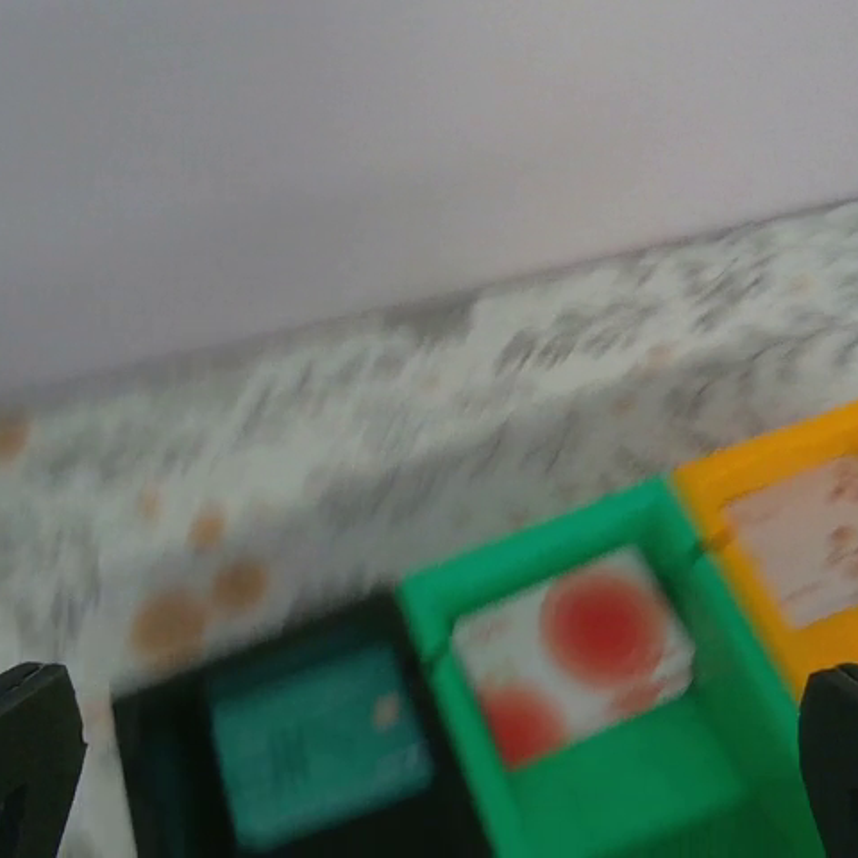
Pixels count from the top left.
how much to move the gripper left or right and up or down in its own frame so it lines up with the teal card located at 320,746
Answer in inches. Move 2.0 inches to the left and 7.8 inches down.
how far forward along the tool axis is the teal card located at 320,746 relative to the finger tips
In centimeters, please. That'd be 17.5 centimeters.
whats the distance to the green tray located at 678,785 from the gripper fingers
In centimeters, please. About 29.1 centimeters straight-line.
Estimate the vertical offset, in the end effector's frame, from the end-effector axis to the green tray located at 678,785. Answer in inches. The gripper should go 8.4 inches down.
